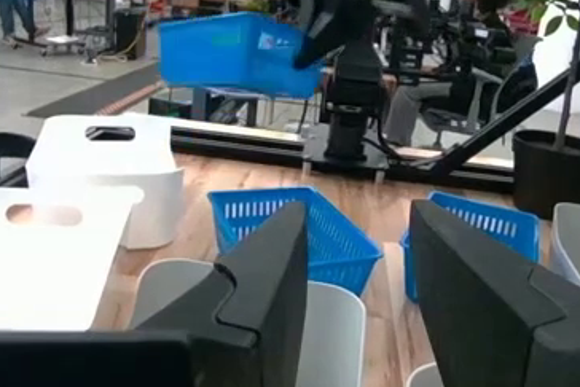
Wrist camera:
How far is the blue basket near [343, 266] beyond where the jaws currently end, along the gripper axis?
24.9 cm

